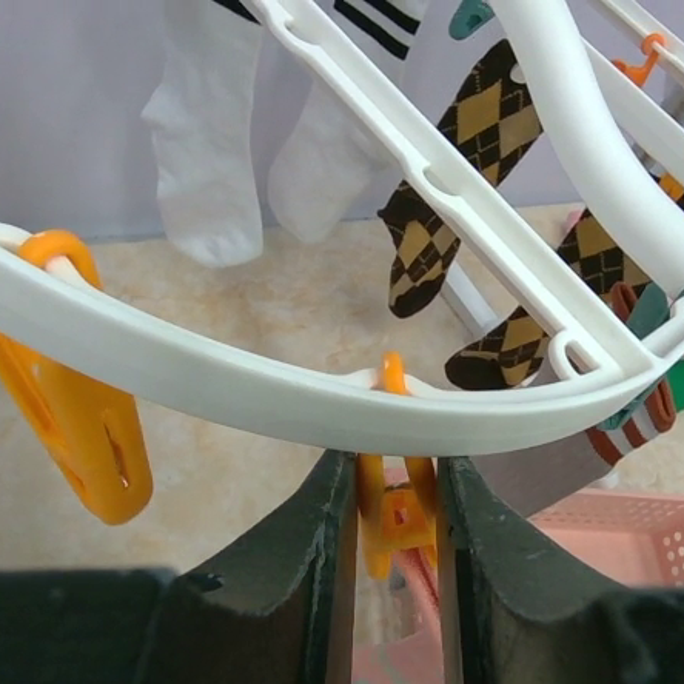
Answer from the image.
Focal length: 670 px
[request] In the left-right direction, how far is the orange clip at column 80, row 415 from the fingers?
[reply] left: 59 millimetres
